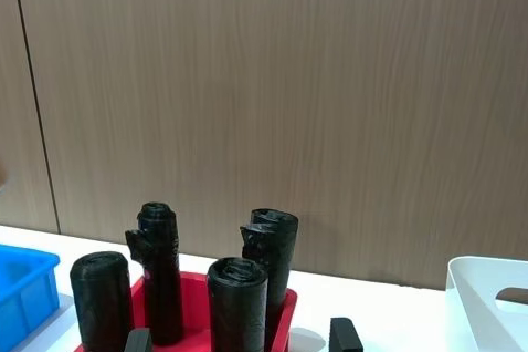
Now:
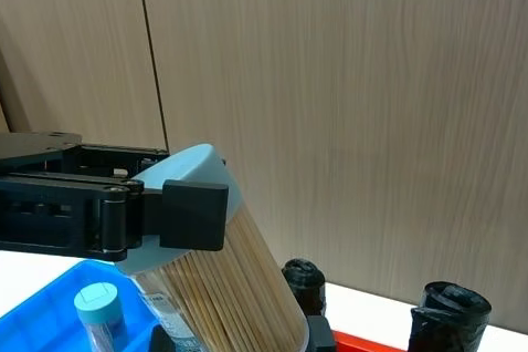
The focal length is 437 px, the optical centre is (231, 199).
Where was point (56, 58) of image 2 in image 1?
out of view
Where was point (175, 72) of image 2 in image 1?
[50, 65]
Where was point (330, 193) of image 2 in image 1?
[192, 171]
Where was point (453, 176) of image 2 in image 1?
[285, 148]
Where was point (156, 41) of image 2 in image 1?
[32, 36]
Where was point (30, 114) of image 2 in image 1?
out of view
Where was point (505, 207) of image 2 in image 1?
[324, 171]
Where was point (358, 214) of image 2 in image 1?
[215, 188]
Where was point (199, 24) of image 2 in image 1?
[72, 22]
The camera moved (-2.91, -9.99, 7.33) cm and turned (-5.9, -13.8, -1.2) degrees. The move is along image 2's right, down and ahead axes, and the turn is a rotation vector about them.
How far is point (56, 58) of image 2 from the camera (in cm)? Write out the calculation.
In image 1: out of view, so can't triangulate
Depth by eye ≈ 71.2 cm
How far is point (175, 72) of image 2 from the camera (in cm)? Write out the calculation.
In image 1: (50, 65)
Lens distortion: small
Corrected for the turn = (50, 65) rotated by (5.9, 13.8, 1.2) degrees = (163, 22)
Disparity in y = 22 - 72 = -50 px
Pixels from centre = 22 - 199 = -177 px
Depth = (focal length * move down - pixels from centre * move ahead) / disparity = (437 * (-9.99) - (-177) * 7.33) / (-50) = (-4365.63 - (-1297.41)) / (-50) = -3068.22 / (-50) = 61.4 cm
